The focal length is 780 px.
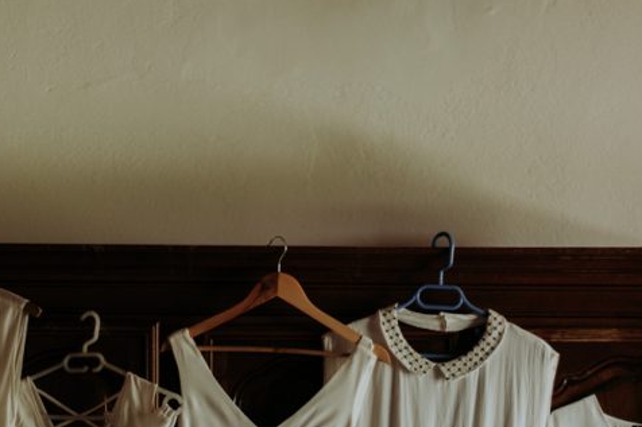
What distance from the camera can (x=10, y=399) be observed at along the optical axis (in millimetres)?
1645

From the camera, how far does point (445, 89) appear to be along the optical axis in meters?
2.27

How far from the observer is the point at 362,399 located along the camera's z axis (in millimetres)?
1728

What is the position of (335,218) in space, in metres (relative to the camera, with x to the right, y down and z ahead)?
(0.04, 0.02, 2.22)

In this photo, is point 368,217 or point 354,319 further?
point 368,217

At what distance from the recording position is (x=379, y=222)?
222 cm

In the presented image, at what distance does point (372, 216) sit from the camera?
7.30 ft

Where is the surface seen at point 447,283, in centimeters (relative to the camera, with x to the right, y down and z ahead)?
(29, 16, 177)

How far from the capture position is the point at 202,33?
2277mm

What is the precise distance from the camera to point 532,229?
87.7 inches

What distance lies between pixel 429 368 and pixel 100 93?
1.23 metres

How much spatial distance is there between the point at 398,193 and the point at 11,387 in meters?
1.14

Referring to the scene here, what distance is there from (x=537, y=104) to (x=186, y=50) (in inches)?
40.3

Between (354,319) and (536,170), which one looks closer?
(354,319)

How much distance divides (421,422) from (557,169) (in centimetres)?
91

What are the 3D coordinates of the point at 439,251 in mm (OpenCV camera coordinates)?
(261, 84, 1726)

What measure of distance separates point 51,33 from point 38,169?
40cm

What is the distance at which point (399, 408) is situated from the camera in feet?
5.68

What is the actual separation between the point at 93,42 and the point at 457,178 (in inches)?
44.1

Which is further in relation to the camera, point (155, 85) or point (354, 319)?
point (155, 85)

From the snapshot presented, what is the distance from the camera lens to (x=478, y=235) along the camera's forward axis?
222 centimetres
